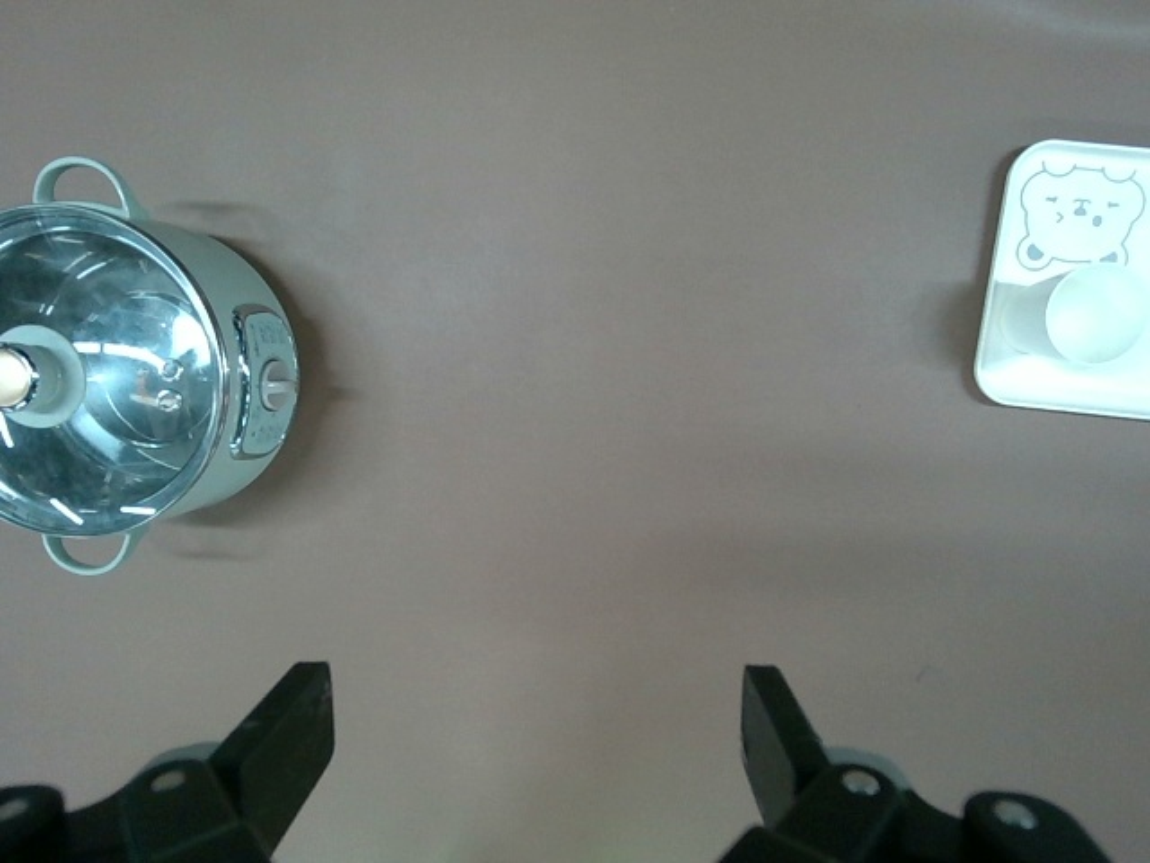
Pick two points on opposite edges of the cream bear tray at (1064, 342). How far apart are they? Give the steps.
True span ≈ 22.3 cm
Opposite edges: (1062, 141), (1062, 409)
Apparent span = 409 - 141 = 268 px
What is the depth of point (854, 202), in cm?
59.2
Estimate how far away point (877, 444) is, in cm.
61.7
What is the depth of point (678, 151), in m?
0.59
